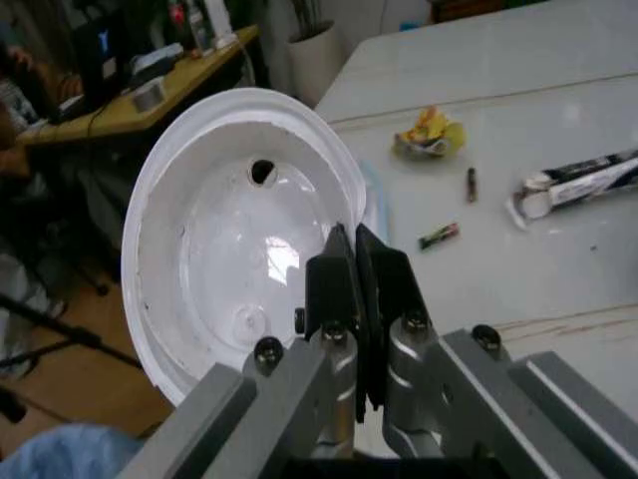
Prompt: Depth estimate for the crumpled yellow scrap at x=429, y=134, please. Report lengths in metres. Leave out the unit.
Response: 0.440

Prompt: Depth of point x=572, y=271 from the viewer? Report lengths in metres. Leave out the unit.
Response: 0.278

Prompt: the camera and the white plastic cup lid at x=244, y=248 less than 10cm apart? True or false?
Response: False.

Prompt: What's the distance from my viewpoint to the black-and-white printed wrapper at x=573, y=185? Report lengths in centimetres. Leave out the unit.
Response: 30.9

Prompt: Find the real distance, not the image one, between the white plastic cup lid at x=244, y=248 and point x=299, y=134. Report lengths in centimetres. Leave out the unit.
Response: 5.3

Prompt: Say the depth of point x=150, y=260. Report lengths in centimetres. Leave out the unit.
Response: 16.0

